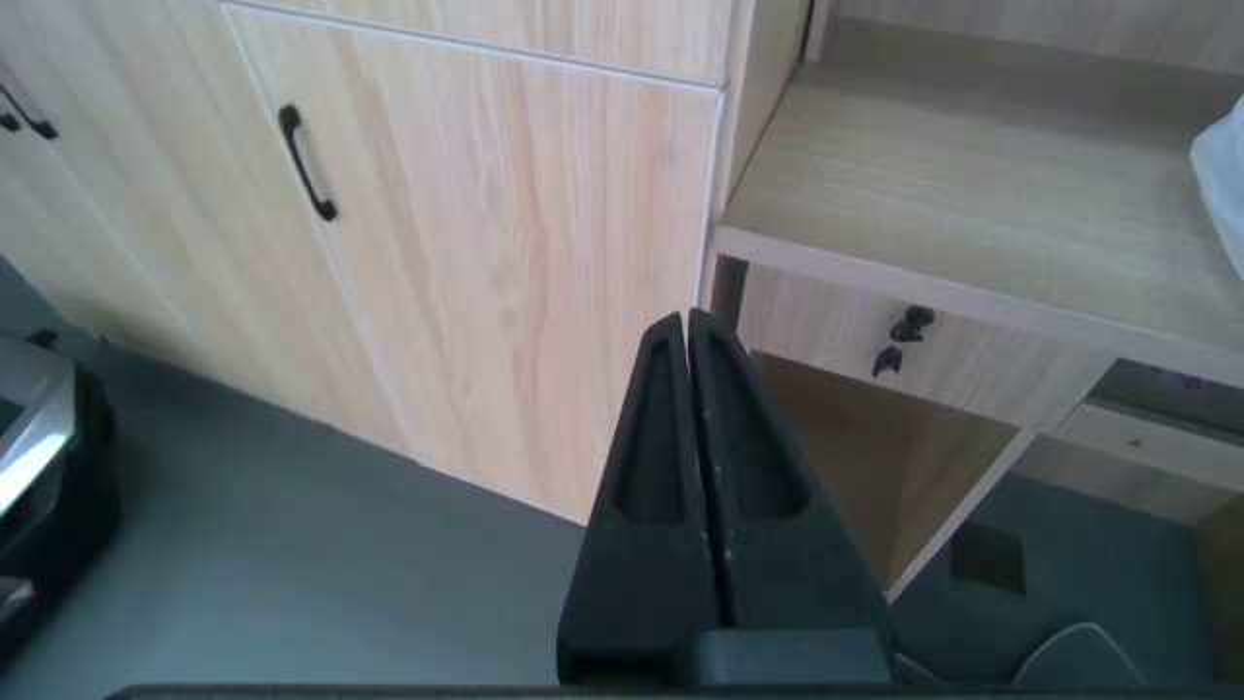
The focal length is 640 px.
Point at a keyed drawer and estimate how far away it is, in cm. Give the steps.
Pixel: (1003, 372)
Endpoints: (743, 299), (1083, 395)
Span in the image = sqrt((1083 - 743)^2 + (395 - 299)^2) = 353 px
True span: about 28.3 cm
Depth = focal length * true span / span in the image = 640 * 28.3 / 353 = 51.3 cm
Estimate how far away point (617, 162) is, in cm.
51.2
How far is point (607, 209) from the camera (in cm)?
54.3
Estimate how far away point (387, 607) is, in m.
0.872
